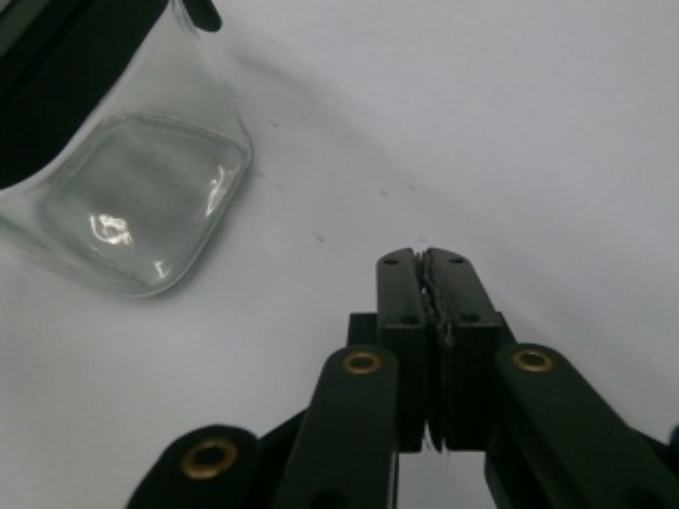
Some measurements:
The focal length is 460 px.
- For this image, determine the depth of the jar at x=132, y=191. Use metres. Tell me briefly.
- Roughly 0.179 m from the viewpoint.
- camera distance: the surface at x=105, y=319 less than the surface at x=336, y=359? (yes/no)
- No.
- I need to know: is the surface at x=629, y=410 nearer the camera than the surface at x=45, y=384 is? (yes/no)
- Yes.
